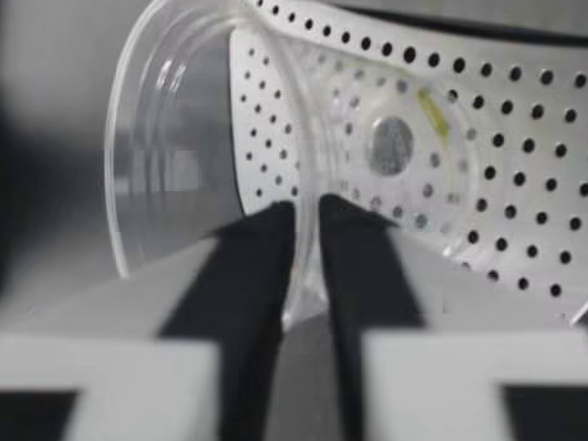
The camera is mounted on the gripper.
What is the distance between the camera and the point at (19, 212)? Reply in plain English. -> Seen from the camera, the point at (19, 212) lies at a depth of 50.5 cm.
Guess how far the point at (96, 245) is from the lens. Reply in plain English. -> Measured from the camera, the point at (96, 245) is 43.2 cm away.
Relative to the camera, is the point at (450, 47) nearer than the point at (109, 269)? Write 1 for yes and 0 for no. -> 1
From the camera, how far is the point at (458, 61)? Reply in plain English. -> From where the picture was taken, the point at (458, 61) is about 23.1 cm away.
